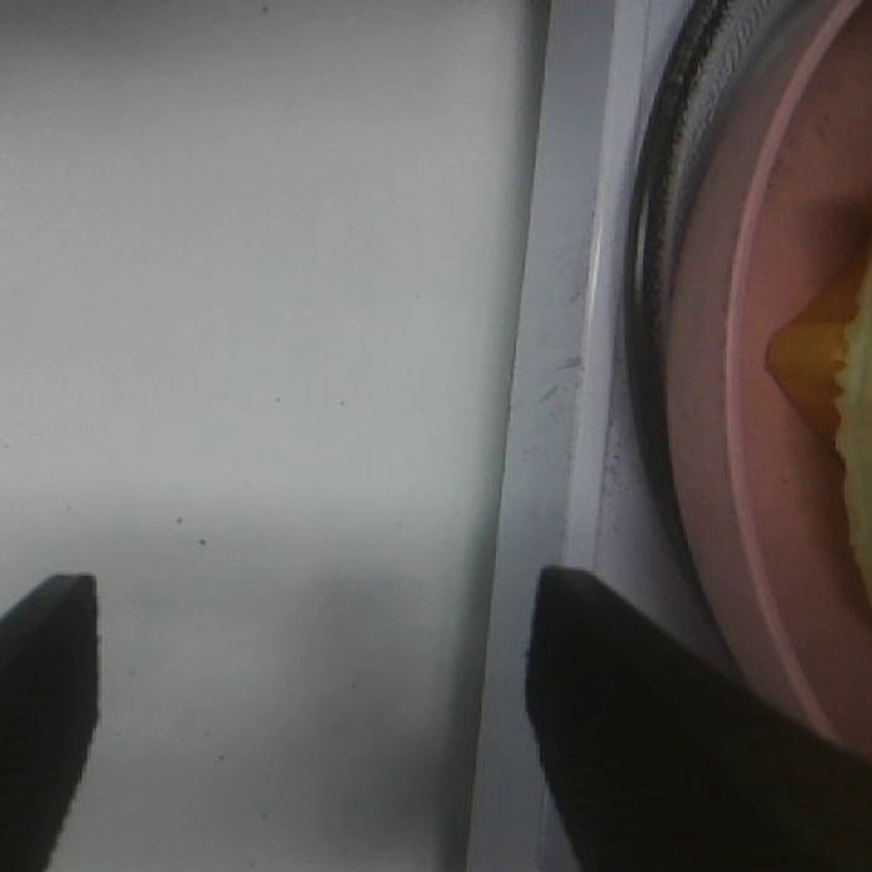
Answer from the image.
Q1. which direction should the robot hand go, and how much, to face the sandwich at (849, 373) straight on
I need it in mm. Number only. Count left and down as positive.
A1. (-105, -14)

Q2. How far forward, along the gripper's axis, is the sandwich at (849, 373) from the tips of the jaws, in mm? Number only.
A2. 65

